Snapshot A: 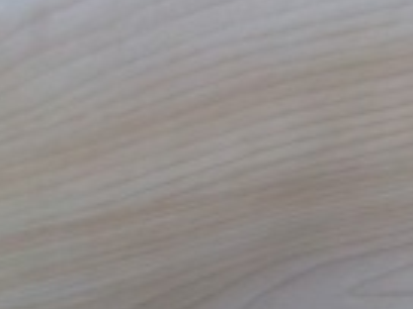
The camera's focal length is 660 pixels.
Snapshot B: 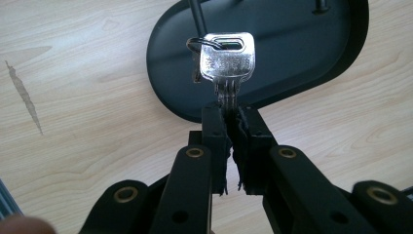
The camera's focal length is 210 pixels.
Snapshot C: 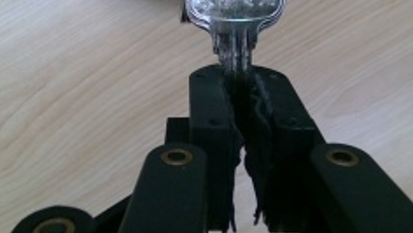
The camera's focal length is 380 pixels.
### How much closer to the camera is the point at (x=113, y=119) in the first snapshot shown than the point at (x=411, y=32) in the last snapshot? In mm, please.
77 millimeters.

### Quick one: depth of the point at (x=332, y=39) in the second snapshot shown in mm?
Roughly 306 millimeters.

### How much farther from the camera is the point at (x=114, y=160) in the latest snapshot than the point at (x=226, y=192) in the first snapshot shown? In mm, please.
67 millimeters.

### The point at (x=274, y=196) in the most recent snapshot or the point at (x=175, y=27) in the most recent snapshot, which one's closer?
The point at (x=274, y=196) in the most recent snapshot.

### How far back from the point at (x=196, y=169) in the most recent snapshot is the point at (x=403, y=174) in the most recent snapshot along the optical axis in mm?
Roughly 256 millimeters.

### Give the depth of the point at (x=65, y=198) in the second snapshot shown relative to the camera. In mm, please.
Roughly 291 millimeters.

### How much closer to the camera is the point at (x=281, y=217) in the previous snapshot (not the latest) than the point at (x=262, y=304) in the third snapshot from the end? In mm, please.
163 millimeters.

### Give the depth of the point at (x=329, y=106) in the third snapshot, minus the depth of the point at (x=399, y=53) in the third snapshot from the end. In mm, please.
81 millimeters.

